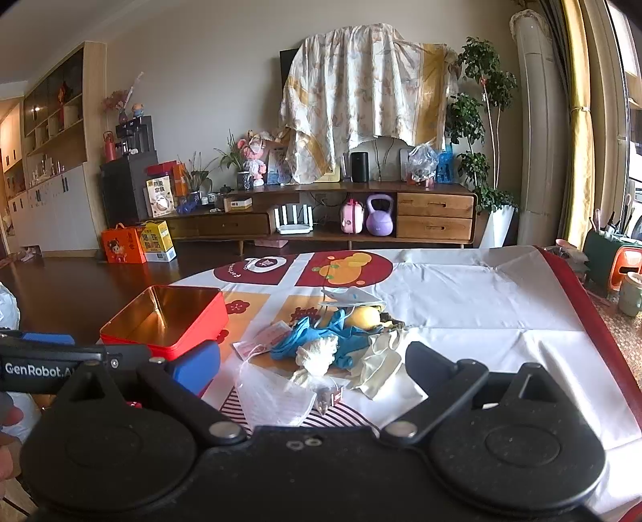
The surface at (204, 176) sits 7.5ft from the camera.
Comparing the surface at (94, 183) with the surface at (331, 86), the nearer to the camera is the surface at (331, 86).
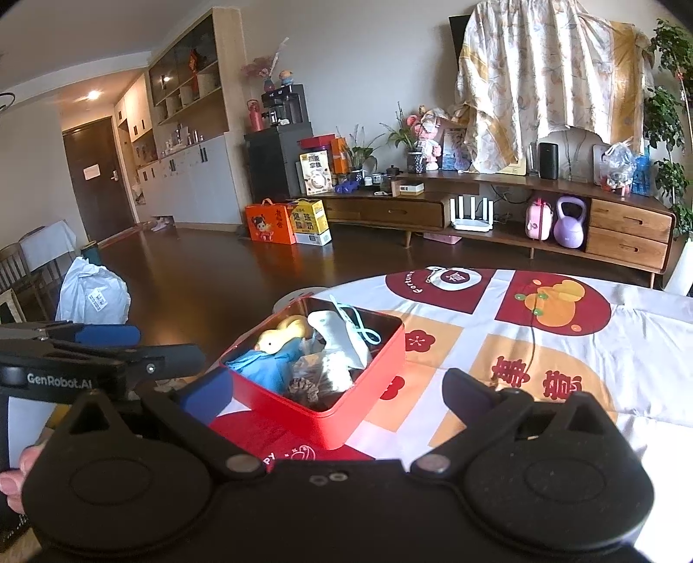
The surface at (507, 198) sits 5.8ft from the camera.
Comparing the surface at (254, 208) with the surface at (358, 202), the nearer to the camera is the surface at (358, 202).
